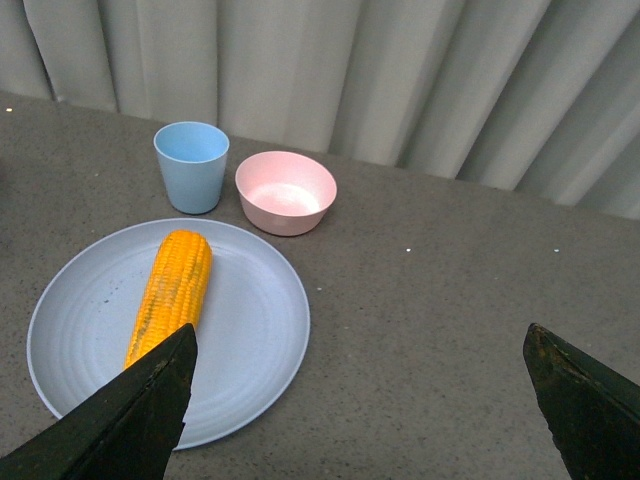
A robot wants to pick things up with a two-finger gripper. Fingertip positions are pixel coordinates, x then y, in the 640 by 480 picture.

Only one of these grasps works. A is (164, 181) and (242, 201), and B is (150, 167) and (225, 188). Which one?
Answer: B

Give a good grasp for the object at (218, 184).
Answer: [[146, 175], [232, 184]]

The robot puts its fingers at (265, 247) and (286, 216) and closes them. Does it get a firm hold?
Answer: Yes

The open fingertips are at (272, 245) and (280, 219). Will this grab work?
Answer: Yes

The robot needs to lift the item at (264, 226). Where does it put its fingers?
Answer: [[247, 243], [258, 201]]

